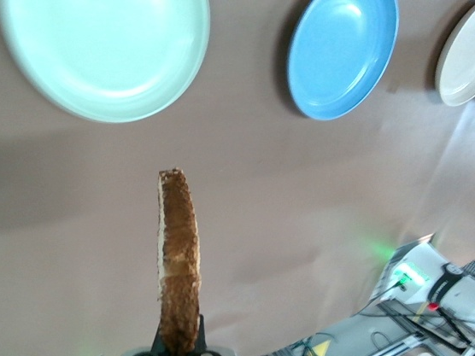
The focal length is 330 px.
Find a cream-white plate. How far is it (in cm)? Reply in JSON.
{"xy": [458, 64], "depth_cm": 62.8}
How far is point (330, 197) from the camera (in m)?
0.681
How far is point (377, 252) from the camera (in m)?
0.913
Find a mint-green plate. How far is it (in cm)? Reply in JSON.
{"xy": [103, 51], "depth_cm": 35.5}
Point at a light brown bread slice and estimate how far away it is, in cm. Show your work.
Location: (178, 257)
Edge pixels: (159, 286), (199, 286)
Size in pixels = 199 - 159 = 40 px
Real size ≈ 1.6 cm
Distance = focal length * real size / size in pixels = 330 * 1.6 / 40 = 13.2 cm
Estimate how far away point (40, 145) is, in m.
0.382
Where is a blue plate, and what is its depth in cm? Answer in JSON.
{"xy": [343, 55], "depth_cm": 49.7}
